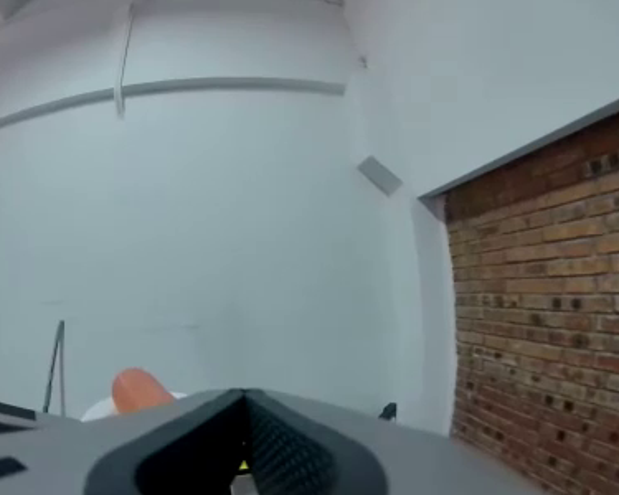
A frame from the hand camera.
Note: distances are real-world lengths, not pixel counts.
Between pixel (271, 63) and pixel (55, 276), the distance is 1545 millimeters.
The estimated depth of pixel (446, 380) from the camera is 1136 millimeters.
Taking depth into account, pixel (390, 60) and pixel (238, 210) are 1158 millimeters apart.
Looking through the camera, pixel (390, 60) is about 1212 millimeters away.
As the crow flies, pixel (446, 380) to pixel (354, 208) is 977 millimeters.
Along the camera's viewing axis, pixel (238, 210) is 1074 millimeters out.
